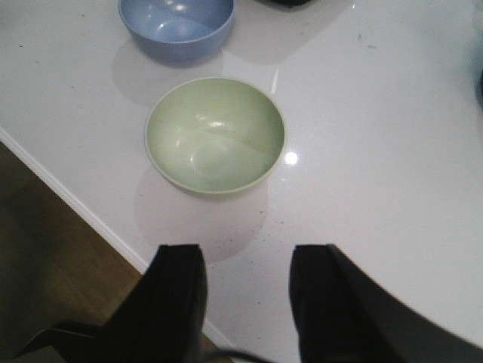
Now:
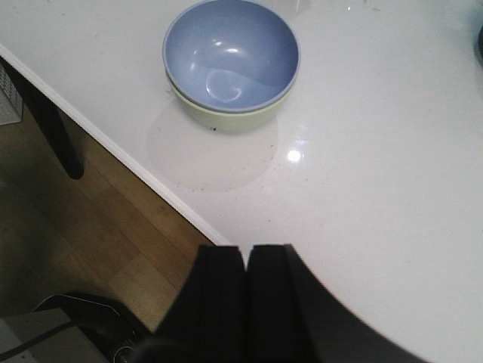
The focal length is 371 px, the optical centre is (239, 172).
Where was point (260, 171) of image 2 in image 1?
[248, 243]
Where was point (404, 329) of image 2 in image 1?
out of view
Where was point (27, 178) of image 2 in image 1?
[17, 202]
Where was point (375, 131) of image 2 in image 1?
[371, 191]
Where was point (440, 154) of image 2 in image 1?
[441, 217]
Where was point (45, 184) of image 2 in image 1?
[36, 208]
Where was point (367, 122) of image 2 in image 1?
[363, 180]
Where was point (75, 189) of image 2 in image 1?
[67, 212]
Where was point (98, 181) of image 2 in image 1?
hidden
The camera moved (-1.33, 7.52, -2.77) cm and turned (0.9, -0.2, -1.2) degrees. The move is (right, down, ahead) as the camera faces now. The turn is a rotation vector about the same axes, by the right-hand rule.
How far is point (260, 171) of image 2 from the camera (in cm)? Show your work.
In image 1: (248, 243)
Lens distortion: small
Corrected for the turn = (248, 243) rotated by (-0.9, 0.2, 1.2) degrees = (248, 249)
Shift in y = 249 - 171 = 78 px
Pixels from centre = 249 - 172 = 77 px
Depth = (focal length · move down - pixels from centre · move ahead) / shift = (371 · 7.52 - 77 · (-2.77)) / 78 = (2789.92 - (-213.29)) / 78 = 3003.21 / 78 = 38.5 cm
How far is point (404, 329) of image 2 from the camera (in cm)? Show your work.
In image 1: out of view, so can't triangulate
Depth by eye ≈ 31.5 cm
